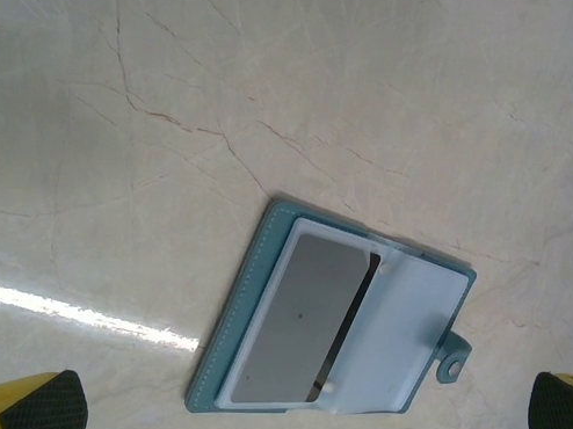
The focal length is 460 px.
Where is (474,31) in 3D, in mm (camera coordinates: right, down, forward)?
(91, -88, 218)

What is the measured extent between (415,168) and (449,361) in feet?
0.392

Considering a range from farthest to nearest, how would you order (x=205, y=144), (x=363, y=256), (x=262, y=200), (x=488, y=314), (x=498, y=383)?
(x=498, y=383) → (x=488, y=314) → (x=363, y=256) → (x=262, y=200) → (x=205, y=144)

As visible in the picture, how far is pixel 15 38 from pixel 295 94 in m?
0.095

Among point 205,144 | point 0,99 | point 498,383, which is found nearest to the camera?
point 0,99

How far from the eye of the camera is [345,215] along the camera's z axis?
0.216m

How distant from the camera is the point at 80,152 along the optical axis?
15.2cm

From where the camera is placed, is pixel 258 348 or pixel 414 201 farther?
pixel 414 201

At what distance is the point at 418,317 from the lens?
0.840 ft

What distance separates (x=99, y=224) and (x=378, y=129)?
12.5 cm

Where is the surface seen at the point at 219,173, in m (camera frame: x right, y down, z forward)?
(-0.026, -0.016, 0.178)

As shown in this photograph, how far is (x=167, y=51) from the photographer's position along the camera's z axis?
15.4cm

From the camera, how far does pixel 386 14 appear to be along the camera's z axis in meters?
0.190

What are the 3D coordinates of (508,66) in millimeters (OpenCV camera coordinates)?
(117, -78, 237)

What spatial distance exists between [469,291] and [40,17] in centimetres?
26.8

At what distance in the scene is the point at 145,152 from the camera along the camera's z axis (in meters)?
0.162

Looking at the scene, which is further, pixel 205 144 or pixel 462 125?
pixel 462 125

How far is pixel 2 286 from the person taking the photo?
0.154m

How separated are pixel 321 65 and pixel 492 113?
11.4cm

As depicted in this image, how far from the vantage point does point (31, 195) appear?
0.149 meters

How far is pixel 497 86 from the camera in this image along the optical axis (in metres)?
0.238

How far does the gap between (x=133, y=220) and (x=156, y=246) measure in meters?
0.014

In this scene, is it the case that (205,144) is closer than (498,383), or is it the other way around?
(205,144)
